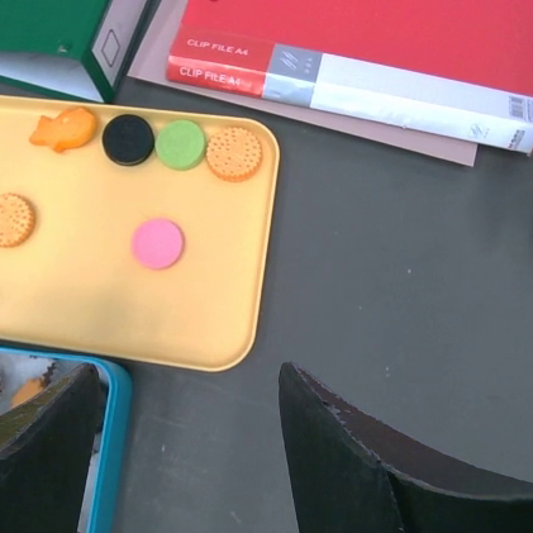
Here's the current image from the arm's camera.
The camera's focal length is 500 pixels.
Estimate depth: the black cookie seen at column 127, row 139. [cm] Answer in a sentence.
Relative to the camera, the black cookie seen at column 127, row 139 sits at a depth of 44 cm.
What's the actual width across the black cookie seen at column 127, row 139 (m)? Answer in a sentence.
The black cookie seen at column 127, row 139 is approximately 0.05 m in width.
